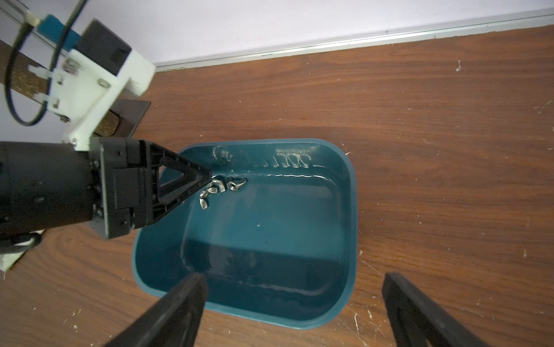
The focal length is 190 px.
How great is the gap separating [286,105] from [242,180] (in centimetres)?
14.8

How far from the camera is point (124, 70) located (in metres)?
0.16

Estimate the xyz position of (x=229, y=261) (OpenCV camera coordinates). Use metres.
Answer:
(-0.074, 0.106, 0.254)

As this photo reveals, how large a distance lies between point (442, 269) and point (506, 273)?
2.09 inches

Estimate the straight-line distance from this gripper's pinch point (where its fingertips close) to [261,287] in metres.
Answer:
0.16

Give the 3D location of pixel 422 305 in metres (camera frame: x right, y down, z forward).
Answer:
(0.049, 0.044, 0.069)

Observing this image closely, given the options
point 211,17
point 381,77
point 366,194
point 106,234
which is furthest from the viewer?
point 211,17

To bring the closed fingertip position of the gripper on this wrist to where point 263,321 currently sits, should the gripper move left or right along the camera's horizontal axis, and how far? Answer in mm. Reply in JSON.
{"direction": "left", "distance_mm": 19}

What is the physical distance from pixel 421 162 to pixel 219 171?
28.1cm

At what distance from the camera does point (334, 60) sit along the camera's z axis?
14.11 inches

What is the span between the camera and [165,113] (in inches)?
17.07

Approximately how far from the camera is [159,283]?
23.8 cm

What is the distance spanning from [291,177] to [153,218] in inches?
6.63

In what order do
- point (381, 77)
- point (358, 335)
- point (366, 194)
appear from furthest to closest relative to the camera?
point (381, 77), point (366, 194), point (358, 335)

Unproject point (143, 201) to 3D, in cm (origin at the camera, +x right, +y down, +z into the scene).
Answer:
(-11.4, 2.1, 15.5)

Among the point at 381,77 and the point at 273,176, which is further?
the point at 381,77

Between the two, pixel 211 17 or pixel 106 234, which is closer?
pixel 106 234

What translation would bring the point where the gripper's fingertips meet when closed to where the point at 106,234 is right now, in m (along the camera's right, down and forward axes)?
(-0.130, -0.011, 0.044)

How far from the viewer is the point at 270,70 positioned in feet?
1.30

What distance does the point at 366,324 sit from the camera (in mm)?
197

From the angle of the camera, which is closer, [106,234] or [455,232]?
[106,234]

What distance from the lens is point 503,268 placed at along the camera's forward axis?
0.615 feet

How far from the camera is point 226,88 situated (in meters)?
0.41

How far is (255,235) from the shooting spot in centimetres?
25.9

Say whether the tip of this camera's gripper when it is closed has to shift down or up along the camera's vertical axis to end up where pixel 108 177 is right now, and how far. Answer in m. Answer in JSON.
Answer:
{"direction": "up", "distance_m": 0.049}

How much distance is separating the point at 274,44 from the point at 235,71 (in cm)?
9.8

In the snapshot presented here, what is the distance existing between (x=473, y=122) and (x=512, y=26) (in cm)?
18.3
